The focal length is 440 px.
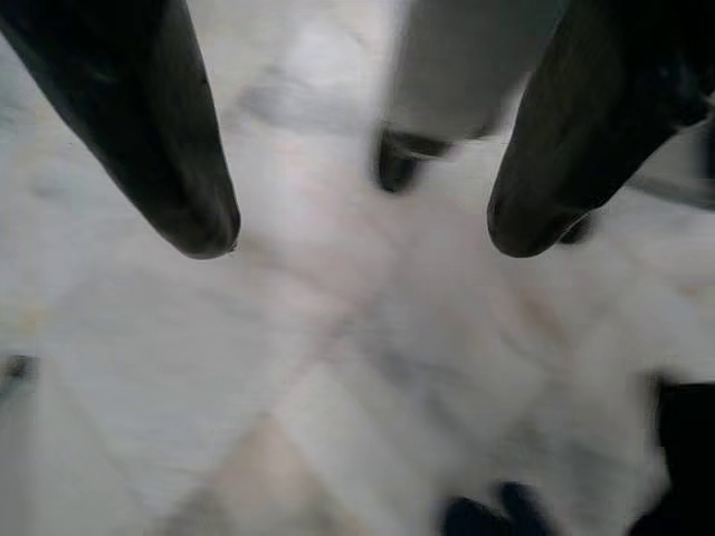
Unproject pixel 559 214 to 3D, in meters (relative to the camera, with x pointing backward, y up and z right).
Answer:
(-0.081, 0.011, 0.037)

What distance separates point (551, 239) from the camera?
93 millimetres

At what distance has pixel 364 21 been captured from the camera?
61.0 cm

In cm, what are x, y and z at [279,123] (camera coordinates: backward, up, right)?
(-61.0, 20.9, -10.4)

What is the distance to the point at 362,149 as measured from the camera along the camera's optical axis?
0.614 meters

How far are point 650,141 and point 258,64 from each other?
62.6cm

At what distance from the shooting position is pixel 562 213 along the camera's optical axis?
0.081 metres

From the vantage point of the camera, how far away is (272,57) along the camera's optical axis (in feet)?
1.995

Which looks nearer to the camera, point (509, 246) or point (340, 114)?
point (509, 246)

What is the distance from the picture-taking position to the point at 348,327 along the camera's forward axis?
614 millimetres

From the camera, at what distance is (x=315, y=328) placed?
0.612m

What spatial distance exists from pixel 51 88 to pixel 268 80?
0.604m

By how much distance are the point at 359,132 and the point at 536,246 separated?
0.553m

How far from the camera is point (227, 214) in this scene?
93 millimetres

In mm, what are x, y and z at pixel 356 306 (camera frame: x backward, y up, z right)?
(-614, -42, 2)

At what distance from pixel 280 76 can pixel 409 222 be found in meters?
0.267

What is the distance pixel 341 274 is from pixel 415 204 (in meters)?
0.139

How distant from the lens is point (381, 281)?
2.018 feet

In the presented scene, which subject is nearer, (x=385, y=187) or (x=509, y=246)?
(x=509, y=246)

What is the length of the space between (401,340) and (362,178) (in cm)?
22.9
